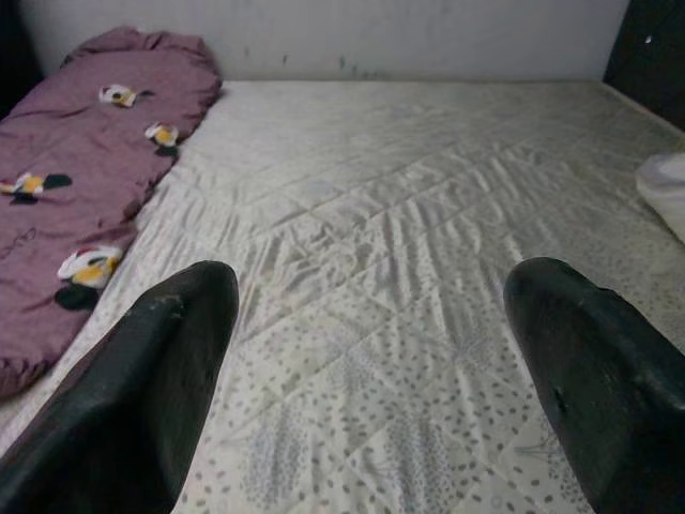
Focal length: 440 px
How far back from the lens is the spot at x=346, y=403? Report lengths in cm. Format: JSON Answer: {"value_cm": 48.7}
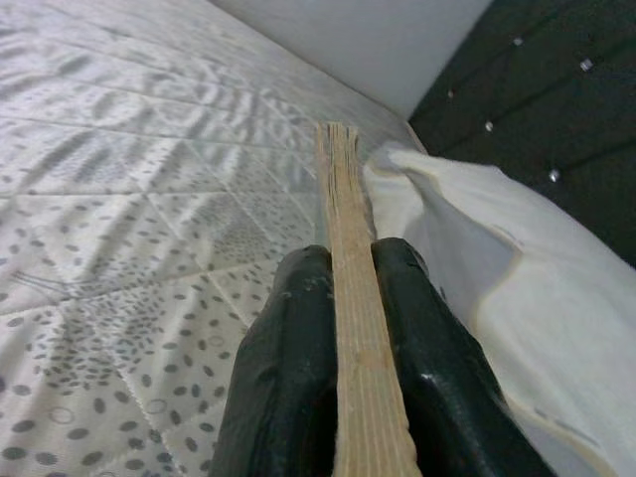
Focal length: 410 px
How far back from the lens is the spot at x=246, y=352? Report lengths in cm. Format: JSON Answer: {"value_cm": 6.5}
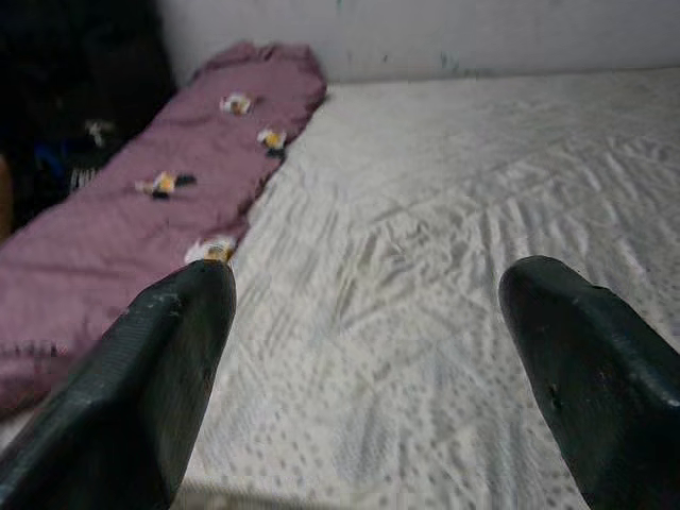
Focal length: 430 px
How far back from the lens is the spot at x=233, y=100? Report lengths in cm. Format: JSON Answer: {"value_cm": 131.1}
